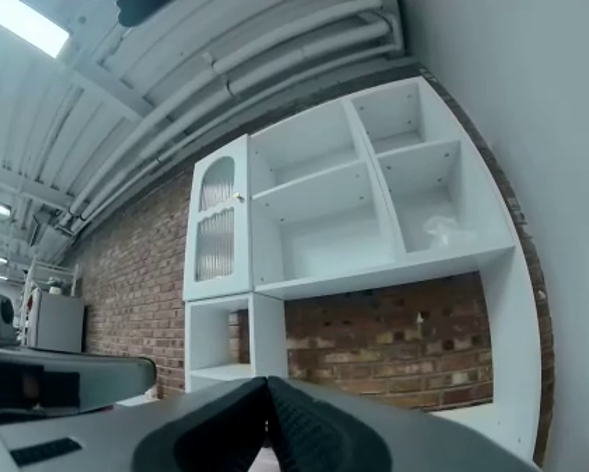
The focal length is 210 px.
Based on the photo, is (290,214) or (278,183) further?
(278,183)

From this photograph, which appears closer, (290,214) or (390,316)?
(390,316)

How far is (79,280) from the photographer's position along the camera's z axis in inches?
75.54

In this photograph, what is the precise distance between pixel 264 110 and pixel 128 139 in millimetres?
1024

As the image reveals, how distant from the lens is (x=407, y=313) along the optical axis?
66.7cm

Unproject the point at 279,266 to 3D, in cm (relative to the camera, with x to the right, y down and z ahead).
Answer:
(-5.5, 11.3, 79.2)

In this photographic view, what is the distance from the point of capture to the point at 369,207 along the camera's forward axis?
789mm

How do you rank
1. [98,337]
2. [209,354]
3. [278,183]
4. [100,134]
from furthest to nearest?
1. [100,134]
2. [98,337]
3. [278,183]
4. [209,354]

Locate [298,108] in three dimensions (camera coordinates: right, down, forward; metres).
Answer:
(0.036, -0.801, 1.285)

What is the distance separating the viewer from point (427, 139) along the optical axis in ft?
2.476

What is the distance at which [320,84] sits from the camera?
1.271 m

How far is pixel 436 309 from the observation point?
2.091 feet

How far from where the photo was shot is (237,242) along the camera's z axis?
64.0cm

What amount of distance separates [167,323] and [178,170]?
1.215m

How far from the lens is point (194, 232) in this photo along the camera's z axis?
749mm

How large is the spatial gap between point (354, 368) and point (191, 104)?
1.925 metres

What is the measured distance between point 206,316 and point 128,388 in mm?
695
